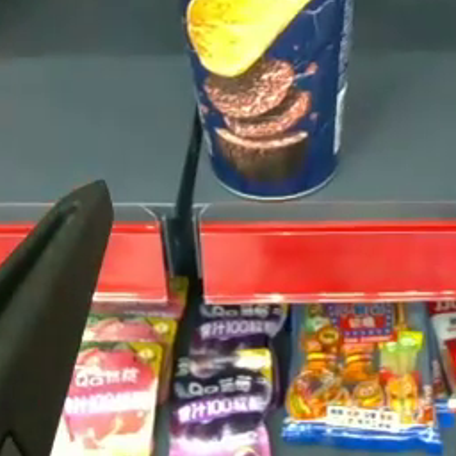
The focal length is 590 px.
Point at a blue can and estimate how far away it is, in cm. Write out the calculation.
Position in the image: (260, 45)
Edges: (189, 49), (346, 49)
Size in the image = 346 - 189 = 157 px
Real size ≈ 6.4 cm
Depth = focal length * real size / size in the image = 590 * 6.4 / 157 = 24.1 cm
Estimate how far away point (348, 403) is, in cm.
61.2
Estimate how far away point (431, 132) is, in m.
0.314
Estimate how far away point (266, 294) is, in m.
0.281
